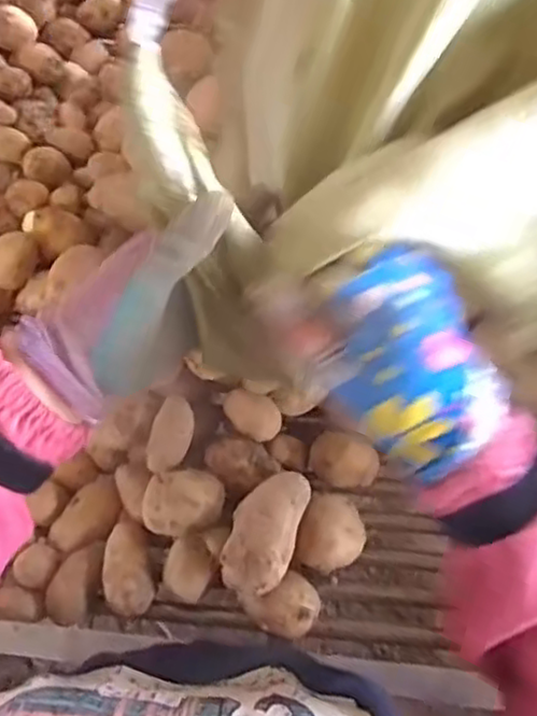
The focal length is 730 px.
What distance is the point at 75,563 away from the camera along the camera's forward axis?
2.245 ft

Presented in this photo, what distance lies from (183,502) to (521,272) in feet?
1.169

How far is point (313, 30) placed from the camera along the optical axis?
0.454m

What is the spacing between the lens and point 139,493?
0.700 metres

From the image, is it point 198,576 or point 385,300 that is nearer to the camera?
point 385,300

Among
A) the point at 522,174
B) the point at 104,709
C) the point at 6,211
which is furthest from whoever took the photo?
the point at 6,211

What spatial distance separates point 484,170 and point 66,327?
0.813 ft

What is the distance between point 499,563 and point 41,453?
23.7 cm

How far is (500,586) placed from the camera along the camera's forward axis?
349 mm

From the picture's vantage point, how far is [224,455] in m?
0.688

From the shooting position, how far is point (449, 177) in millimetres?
401

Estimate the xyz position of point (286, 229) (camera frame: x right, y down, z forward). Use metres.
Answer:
(0.010, -0.070, 0.395)

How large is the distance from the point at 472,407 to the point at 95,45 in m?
0.865

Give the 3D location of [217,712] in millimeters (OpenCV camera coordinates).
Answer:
(-24, 164, 347)

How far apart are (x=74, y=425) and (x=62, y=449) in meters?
0.015

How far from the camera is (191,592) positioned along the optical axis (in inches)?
26.23

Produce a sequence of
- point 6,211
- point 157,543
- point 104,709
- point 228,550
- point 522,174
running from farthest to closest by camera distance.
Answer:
point 6,211, point 157,543, point 228,550, point 522,174, point 104,709

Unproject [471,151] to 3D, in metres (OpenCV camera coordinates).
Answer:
(0.114, -0.116, 0.405)

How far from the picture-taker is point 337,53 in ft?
1.486

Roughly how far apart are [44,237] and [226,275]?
479mm

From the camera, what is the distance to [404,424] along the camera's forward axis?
1.146 feet

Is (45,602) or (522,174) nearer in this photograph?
(522,174)

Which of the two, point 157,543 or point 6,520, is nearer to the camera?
point 6,520
